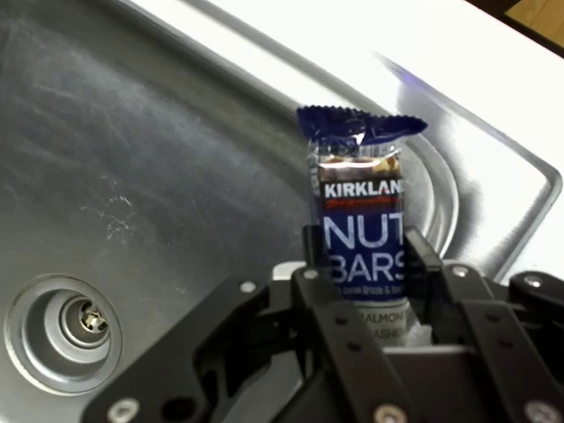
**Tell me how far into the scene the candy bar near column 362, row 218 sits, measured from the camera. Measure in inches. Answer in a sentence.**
The candy bar near column 362, row 218 appears at a camera distance of 6in.

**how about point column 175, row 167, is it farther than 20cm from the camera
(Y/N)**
Y

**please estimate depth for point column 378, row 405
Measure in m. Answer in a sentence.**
Point column 378, row 405 lies at roughly 0.07m from the camera.

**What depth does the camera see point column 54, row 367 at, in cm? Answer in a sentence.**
The estimated depth of point column 54, row 367 from the camera is 43cm.

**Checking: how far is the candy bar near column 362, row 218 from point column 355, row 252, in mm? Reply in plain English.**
Straight-line distance, the candy bar near column 362, row 218 to point column 355, row 252: 13mm.

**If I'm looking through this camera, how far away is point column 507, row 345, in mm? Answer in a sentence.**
The depth of point column 507, row 345 is 88mm.

